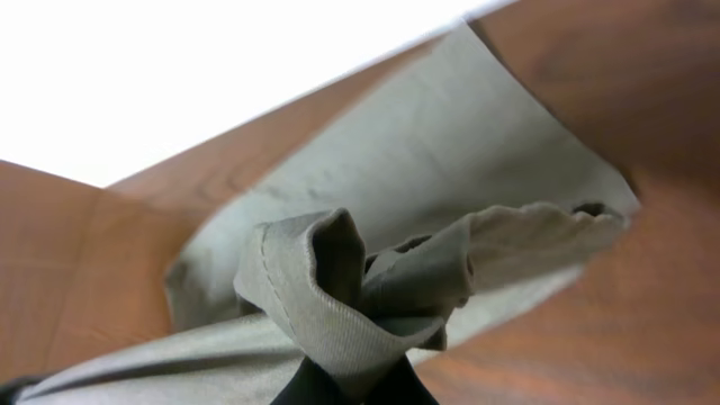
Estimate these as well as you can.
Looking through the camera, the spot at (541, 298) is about 10.2 inches away.
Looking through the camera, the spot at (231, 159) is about 22.9 inches away.
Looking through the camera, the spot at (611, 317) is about 9.2 inches away.
